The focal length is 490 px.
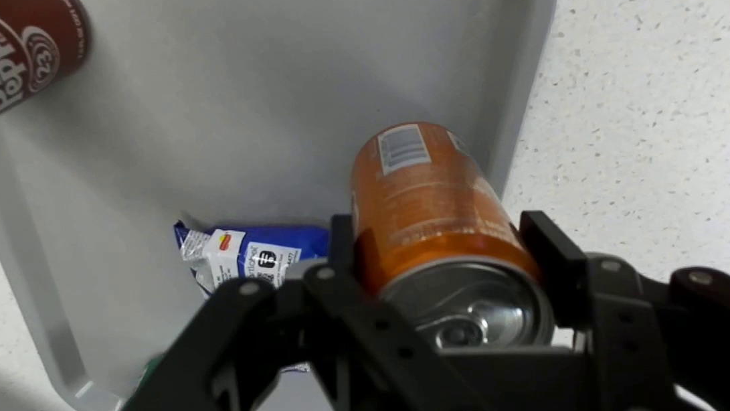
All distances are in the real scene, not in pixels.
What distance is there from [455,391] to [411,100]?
0.19 metres

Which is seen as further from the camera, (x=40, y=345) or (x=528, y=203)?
(x=40, y=345)

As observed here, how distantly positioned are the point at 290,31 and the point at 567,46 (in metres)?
0.13

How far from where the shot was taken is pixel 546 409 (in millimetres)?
86

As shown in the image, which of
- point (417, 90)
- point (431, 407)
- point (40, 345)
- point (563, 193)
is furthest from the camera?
point (40, 345)

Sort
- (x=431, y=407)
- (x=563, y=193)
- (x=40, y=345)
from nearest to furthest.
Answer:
1. (x=431, y=407)
2. (x=563, y=193)
3. (x=40, y=345)

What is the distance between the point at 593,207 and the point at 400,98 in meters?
0.12

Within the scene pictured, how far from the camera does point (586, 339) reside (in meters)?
0.11

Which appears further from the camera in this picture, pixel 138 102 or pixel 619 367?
pixel 138 102

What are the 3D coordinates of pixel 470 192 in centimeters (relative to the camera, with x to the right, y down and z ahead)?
(3.2, -0.4, 15.1)

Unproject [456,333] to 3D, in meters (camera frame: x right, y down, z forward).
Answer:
(0.025, 0.035, 0.135)

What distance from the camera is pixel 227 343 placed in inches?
3.82

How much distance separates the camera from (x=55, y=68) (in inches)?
8.61

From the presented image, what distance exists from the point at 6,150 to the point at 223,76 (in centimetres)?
14.4

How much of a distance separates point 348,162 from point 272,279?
0.08 metres

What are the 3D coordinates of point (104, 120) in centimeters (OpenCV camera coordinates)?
(-14.3, -4.7, 26.3)

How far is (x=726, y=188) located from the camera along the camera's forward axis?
266mm

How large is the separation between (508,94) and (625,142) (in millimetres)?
69

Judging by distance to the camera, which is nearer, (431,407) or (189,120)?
(431,407)

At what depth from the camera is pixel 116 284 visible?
1.083 feet

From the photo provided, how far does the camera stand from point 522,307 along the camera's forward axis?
0.440ft

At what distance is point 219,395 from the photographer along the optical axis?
0.09 metres

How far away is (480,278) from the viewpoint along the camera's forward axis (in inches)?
5.07
